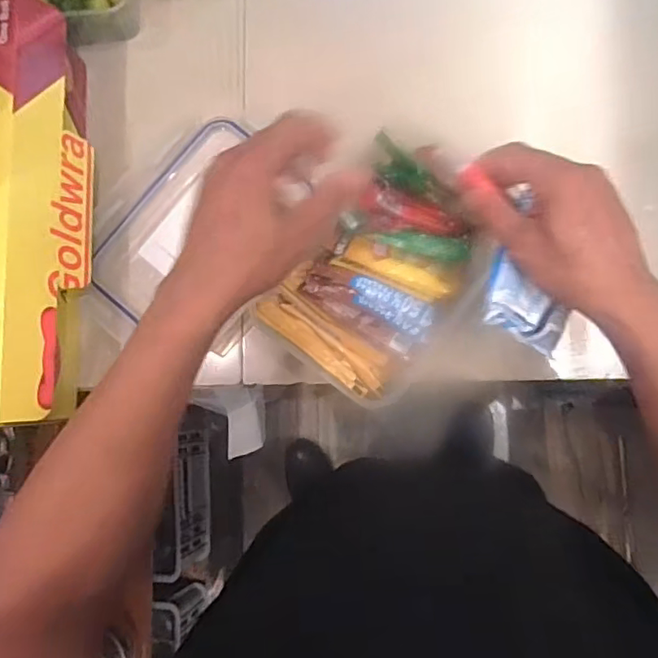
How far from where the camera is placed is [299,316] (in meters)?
0.448

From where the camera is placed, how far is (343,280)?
0.449 meters

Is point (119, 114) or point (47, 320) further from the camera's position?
point (119, 114)

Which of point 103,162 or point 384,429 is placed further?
point 384,429

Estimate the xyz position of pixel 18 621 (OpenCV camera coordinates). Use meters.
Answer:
(-0.150, 0.141, 0.284)

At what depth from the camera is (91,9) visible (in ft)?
1.763

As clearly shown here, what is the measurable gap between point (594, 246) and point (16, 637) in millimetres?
362

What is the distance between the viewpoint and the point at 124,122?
55.9 centimetres

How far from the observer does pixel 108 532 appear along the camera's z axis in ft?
1.040

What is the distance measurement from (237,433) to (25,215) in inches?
17.13

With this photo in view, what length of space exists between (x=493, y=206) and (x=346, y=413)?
957 millimetres

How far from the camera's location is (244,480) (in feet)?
4.118

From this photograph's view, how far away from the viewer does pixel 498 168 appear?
0.352 m

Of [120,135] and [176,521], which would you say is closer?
[120,135]

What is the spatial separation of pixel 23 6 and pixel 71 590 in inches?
17.63

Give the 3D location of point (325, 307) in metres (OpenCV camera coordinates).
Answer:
(-0.002, -0.018, 0.448)

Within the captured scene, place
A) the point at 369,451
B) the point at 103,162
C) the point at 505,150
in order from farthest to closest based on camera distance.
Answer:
the point at 369,451 → the point at 103,162 → the point at 505,150

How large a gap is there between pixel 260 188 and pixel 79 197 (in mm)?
243

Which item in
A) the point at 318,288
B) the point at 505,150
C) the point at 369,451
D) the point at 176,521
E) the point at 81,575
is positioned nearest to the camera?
the point at 81,575

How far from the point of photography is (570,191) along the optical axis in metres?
0.327

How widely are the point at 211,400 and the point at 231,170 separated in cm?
49.7

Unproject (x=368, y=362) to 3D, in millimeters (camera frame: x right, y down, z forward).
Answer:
(31, 25, 440)

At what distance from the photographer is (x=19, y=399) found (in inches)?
17.33
